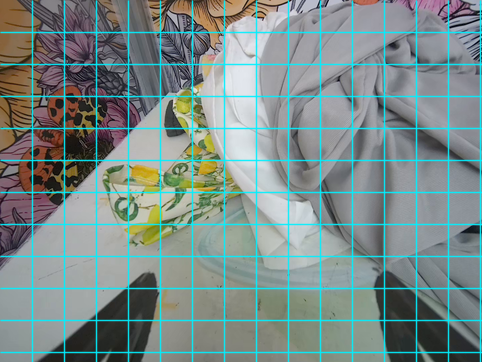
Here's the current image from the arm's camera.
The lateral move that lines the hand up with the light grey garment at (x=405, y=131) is 128 millimeters right.
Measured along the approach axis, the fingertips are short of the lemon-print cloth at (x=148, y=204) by 77 millimeters.
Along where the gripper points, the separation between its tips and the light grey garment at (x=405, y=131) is 130 millimeters.
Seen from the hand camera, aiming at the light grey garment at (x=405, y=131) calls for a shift up.
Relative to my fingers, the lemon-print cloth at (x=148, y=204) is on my left.
